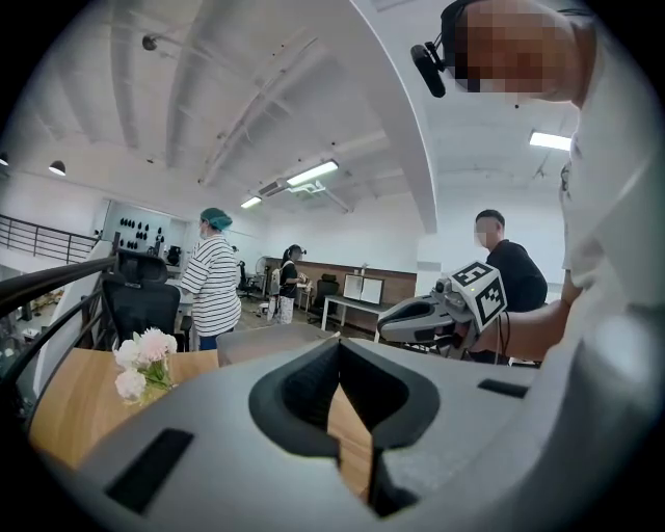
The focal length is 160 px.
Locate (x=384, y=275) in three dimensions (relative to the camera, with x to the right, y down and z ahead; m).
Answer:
(1.040, 0.258, 3.121)

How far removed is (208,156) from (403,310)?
15.707ft

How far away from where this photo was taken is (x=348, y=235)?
12.111 feet

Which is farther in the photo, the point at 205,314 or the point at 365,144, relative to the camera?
the point at 365,144

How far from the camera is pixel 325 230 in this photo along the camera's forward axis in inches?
159.66

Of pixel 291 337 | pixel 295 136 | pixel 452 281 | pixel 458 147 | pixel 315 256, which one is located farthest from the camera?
pixel 315 256

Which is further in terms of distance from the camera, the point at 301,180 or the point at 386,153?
the point at 301,180

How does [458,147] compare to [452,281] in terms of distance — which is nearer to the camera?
[452,281]

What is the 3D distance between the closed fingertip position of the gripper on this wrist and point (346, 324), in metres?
3.592

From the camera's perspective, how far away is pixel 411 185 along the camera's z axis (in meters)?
1.344

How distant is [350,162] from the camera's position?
270.2 centimetres

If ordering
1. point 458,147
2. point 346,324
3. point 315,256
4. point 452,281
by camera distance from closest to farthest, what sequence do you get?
point 452,281 → point 458,147 → point 346,324 → point 315,256

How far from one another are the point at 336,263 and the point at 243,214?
3.735 meters

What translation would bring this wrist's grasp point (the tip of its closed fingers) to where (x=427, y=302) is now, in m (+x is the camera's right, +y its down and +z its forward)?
(0.141, 0.010, 0.115)

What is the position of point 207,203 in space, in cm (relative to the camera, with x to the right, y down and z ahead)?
(-407.3, -193.7, 405.8)

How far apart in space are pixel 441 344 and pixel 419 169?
55.02 inches

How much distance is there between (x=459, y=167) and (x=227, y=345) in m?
3.595

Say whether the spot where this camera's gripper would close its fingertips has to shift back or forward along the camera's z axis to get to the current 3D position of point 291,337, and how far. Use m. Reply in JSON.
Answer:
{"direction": "forward", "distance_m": 0.487}

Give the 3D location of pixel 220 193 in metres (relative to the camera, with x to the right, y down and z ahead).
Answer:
(-3.755, -2.309, 4.297)

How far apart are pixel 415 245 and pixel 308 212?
3073 mm

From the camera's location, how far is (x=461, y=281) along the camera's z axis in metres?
0.191

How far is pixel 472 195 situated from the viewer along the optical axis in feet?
7.220

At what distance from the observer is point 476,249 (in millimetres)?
2139

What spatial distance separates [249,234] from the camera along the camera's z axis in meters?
5.010

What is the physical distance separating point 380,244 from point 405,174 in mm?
2110

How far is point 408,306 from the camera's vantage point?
0.236 m

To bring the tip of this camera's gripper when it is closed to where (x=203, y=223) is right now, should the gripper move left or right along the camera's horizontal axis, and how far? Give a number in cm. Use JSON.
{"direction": "left", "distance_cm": 97.0}
